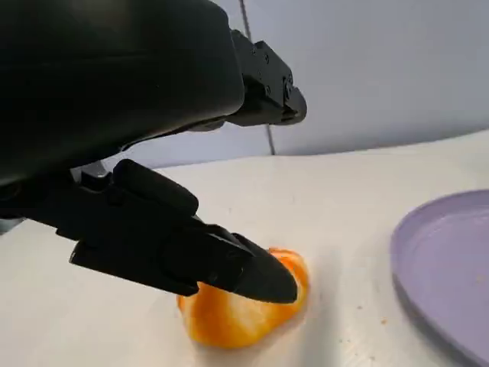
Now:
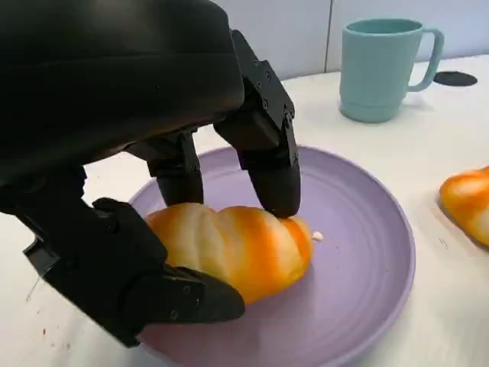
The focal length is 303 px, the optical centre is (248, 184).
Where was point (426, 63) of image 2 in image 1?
out of view
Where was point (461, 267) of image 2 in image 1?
out of view
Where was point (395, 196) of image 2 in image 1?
out of view
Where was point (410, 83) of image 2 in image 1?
out of view
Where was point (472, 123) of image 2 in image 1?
out of view
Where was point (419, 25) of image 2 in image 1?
out of view
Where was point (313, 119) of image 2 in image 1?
out of view
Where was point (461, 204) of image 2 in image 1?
out of view
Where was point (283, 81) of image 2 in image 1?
[479, 138]
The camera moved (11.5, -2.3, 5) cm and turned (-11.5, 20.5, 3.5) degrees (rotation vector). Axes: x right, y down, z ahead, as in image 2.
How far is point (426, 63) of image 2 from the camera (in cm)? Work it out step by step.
In image 1: out of view, so can't triangulate
Depth: about 50.5 cm
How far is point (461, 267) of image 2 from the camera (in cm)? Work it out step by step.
In image 1: out of view, so can't triangulate
Depth: about 19.5 cm
